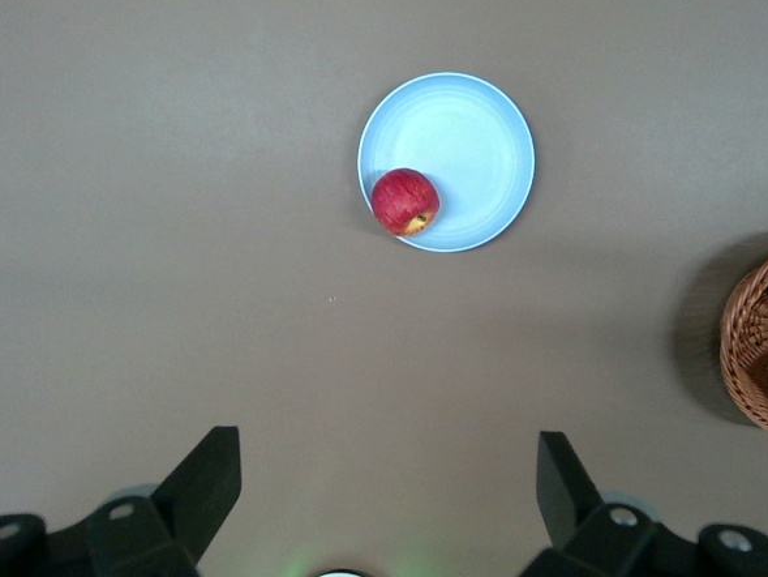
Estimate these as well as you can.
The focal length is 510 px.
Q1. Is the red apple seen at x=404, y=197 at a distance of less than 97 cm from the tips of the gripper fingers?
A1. yes

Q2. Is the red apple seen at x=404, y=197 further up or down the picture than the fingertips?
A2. up

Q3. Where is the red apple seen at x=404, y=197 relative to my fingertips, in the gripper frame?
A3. 0.8 cm to the left, then 10.5 cm up, then 38.1 cm forward

